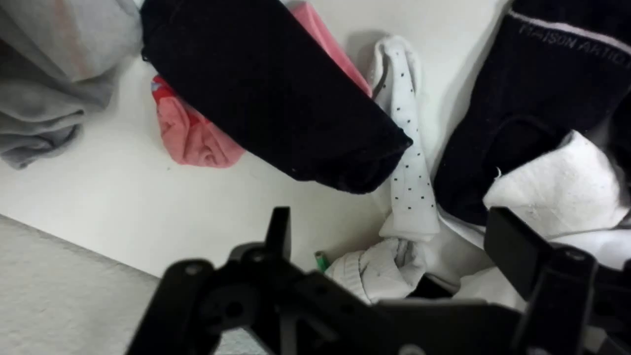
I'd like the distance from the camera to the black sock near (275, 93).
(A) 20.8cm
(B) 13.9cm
(A)
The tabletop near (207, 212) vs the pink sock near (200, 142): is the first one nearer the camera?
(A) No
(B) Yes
(A)
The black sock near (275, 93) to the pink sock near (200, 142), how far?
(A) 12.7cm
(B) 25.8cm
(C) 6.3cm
(C)
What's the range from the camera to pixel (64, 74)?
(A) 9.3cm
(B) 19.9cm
(B)
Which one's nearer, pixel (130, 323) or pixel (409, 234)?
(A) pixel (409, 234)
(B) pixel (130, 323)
(A)
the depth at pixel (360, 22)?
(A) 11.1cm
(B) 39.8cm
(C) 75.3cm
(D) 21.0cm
(D)
